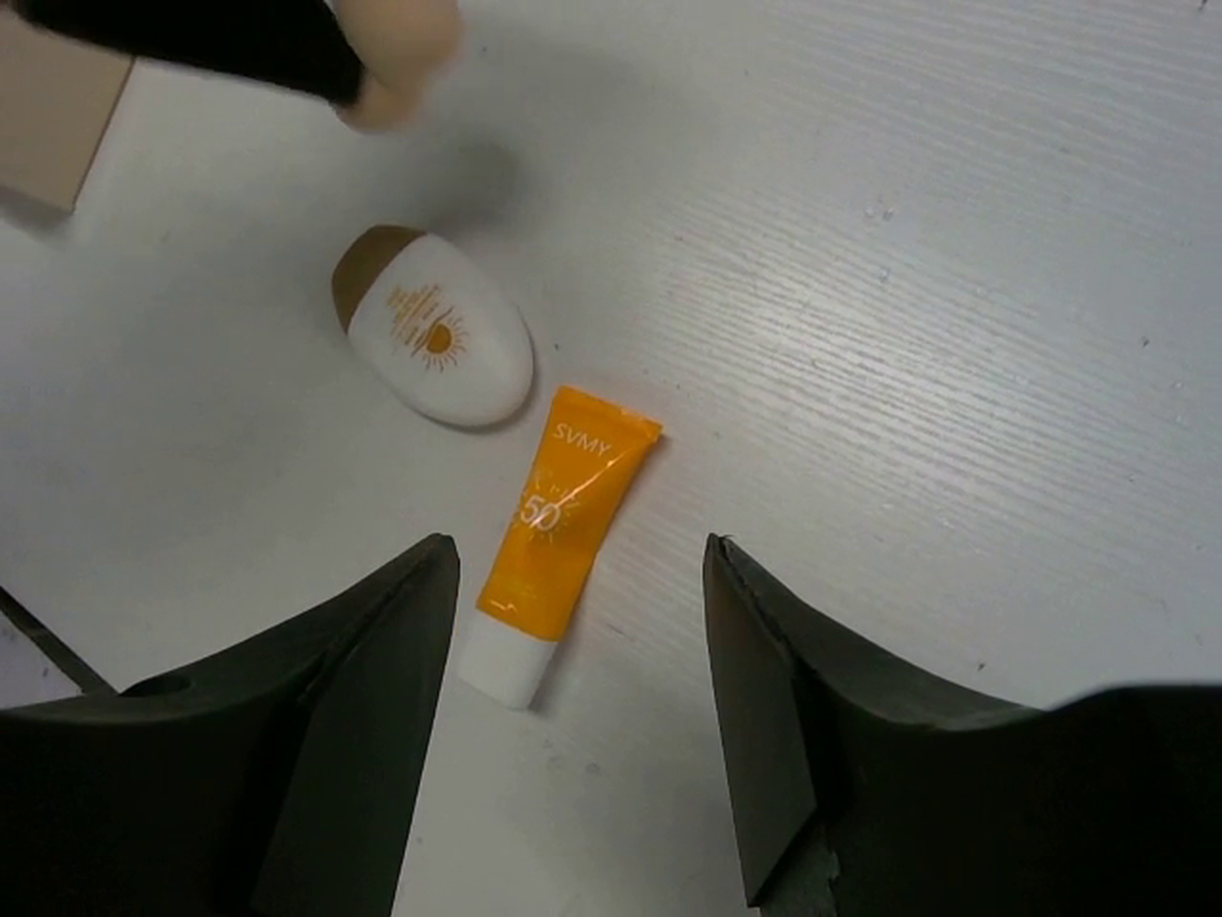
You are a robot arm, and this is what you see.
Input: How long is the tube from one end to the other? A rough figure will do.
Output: 11 cm
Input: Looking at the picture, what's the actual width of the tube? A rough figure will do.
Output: 3 cm
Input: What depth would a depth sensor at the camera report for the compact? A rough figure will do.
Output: 29 cm
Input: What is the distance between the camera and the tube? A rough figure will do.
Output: 27 cm
